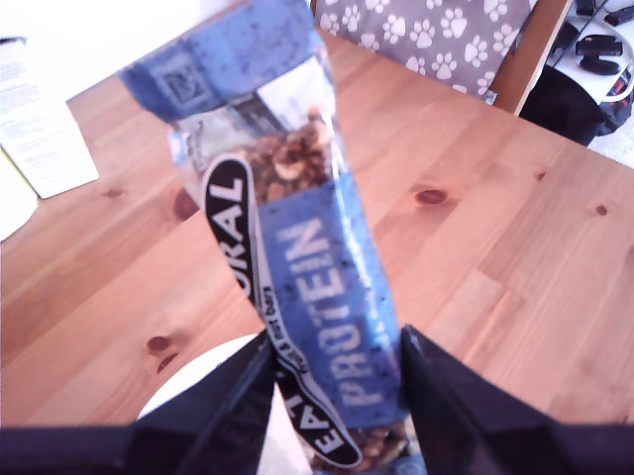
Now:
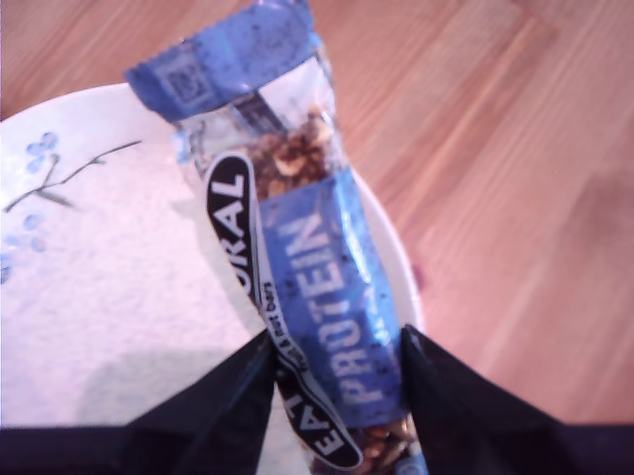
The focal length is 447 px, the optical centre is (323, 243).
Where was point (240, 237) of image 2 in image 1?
moved
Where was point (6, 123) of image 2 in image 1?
[207, 351]
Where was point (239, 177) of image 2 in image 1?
moved
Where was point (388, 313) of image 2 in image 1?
moved
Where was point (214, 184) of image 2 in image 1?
moved
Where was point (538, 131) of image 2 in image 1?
[516, 364]
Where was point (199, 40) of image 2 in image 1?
moved
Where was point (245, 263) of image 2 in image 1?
moved
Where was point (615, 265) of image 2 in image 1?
hidden
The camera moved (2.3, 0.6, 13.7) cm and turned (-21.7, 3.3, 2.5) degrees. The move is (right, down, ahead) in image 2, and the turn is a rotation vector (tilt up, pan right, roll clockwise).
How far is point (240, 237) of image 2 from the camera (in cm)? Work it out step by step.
In image 1: it moved, so can't triangulate
Depth ~ 10.9 cm
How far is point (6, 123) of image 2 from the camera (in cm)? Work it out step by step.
In image 1: (207, 351)
Lens distortion: small
Without the rotation = (207, 351) rotated by (21.7, -3.3, -2.5) degrees = (183, 185)
Parallax in x = 183 - 6 = 177 px
Pixels from centre = 183 - 323 = -140 px
Depth = (focal length * move right - pixels from centre * move ahead) / parallax = (447 * 2.3 - (-140) * 13.7) / 177 = (1028.1 - (-1918)) / 177 = 2946.1 / 177 = 16.6 cm
